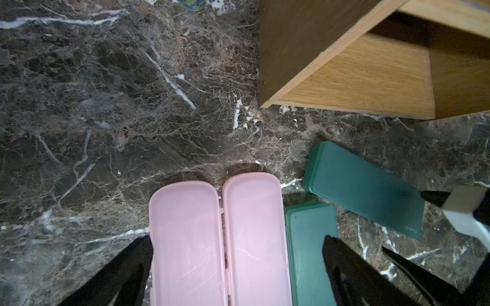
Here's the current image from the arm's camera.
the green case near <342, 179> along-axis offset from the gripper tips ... 0.13 meters
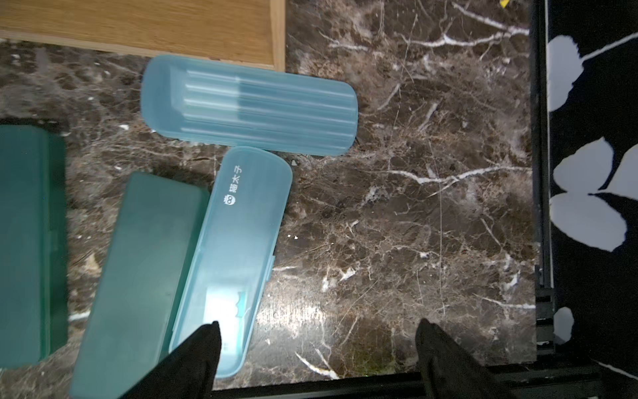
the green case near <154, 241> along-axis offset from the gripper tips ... 0.11 meters
